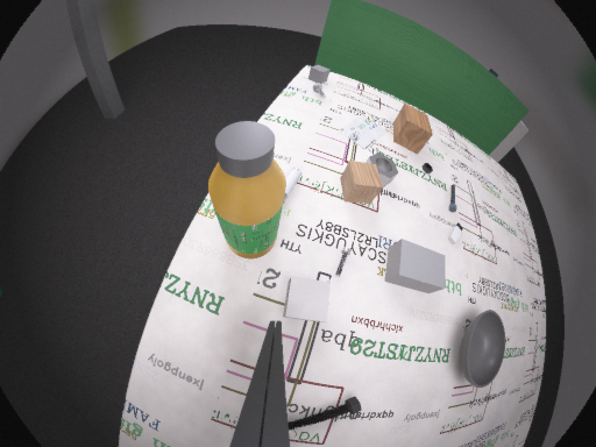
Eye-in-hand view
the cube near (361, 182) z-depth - 20.7cm
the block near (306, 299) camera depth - 15.8cm
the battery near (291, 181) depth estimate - 21.8cm
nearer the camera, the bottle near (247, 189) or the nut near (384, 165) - the bottle
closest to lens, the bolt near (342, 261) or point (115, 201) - the bolt near (342, 261)
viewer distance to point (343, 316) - 17.7cm
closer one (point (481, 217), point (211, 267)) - point (211, 267)
